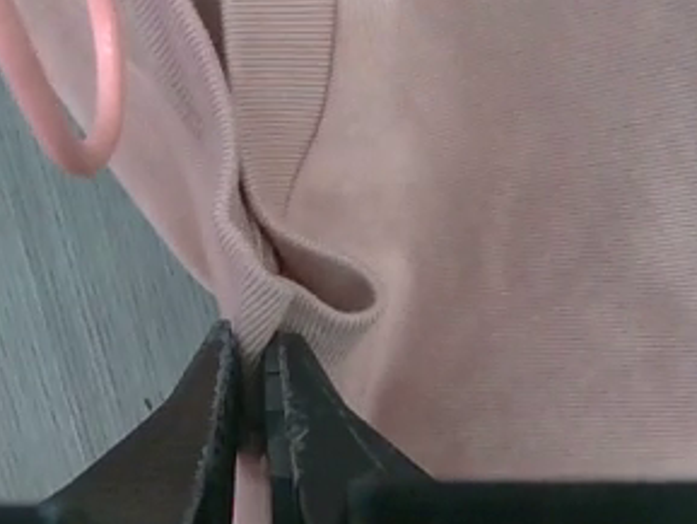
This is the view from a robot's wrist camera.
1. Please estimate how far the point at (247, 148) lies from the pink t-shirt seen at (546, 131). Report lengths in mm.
48 mm
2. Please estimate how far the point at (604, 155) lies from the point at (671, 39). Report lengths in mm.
19 mm
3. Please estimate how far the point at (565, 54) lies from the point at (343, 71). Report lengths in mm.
39 mm
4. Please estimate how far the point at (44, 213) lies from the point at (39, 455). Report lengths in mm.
65 mm
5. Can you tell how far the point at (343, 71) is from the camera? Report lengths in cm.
15.8 cm
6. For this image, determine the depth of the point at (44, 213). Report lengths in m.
0.228 m
